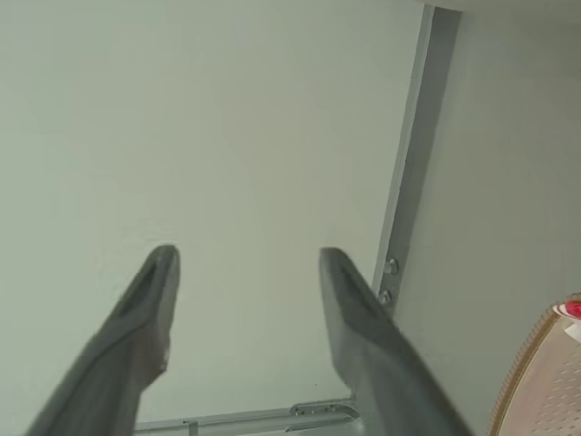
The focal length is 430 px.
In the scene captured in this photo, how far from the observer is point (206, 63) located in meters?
0.488

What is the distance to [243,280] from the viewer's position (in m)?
0.714

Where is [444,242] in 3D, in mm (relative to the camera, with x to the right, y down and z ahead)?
(228, 37, 665)

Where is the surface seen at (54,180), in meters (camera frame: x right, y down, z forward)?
(-0.293, -0.046, 0.495)

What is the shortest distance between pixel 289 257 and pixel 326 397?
0.368 meters

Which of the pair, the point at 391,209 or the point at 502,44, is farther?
the point at 391,209

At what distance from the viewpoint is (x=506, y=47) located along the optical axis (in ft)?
1.654

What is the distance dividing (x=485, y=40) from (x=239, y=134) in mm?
309

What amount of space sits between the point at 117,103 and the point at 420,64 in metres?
0.378

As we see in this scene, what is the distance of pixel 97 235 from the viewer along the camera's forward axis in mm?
545

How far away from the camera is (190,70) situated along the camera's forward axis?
0.486 meters

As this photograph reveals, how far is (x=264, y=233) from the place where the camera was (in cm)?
65.8

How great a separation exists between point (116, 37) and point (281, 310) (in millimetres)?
517

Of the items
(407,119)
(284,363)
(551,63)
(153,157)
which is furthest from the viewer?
(284,363)

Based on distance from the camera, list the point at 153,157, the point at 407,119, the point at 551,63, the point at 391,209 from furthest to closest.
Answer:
the point at 391,209 → the point at 407,119 → the point at 153,157 → the point at 551,63

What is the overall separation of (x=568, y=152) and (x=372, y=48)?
0.242 meters

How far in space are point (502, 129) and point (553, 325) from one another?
232mm

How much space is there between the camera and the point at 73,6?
41.7cm

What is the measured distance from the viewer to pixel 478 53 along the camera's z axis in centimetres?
53.0

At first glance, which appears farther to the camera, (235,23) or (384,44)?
(384,44)

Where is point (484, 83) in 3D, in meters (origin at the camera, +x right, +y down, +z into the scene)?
(0.223, -0.155, 0.522)

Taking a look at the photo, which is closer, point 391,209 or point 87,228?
point 87,228

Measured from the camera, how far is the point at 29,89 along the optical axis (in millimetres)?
440
